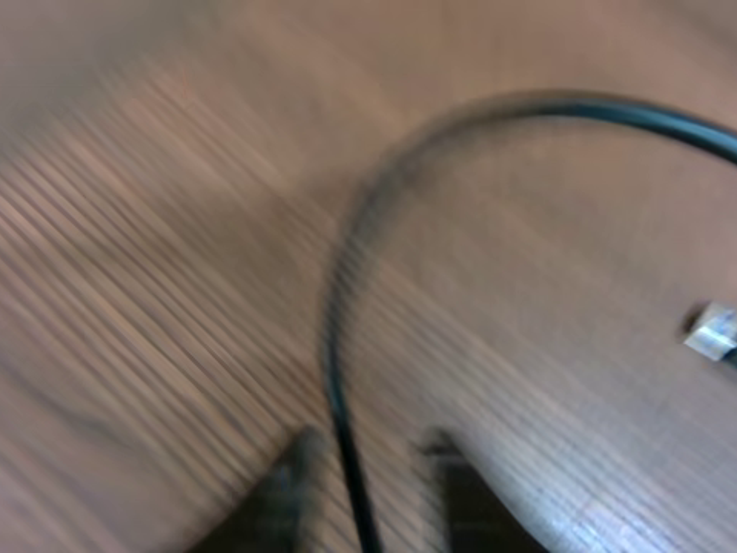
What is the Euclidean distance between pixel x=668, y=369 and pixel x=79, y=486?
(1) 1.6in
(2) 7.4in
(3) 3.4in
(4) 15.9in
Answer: 2
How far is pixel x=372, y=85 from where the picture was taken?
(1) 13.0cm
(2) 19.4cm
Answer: 2
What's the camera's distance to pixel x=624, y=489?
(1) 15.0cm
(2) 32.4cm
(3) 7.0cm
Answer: 1
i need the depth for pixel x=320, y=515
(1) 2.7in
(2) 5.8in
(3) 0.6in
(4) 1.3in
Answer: 2
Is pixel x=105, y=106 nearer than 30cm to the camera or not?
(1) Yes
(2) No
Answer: 1
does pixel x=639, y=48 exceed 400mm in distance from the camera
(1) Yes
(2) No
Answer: 2
